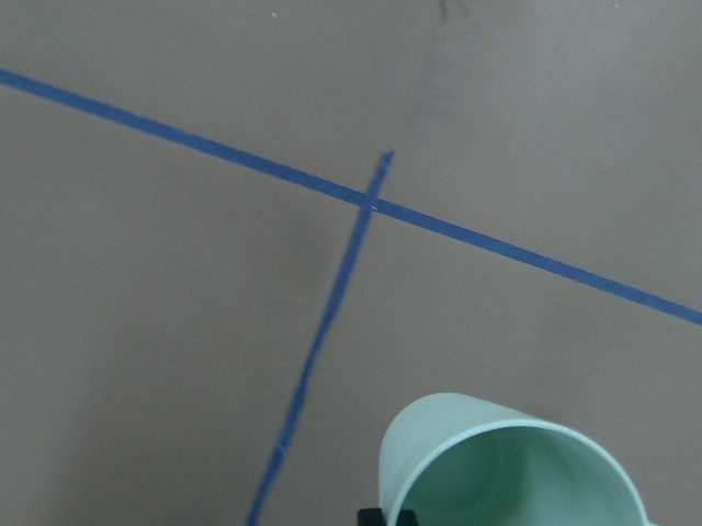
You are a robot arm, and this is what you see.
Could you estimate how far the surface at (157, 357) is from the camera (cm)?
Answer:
About 33.6cm.
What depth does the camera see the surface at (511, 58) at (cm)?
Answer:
Somewhere near 37.5cm.
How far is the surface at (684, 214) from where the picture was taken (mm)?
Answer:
The depth is 397mm.
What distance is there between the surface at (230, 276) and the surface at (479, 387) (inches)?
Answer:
Estimated: 7.6in.
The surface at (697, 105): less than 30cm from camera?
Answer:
no
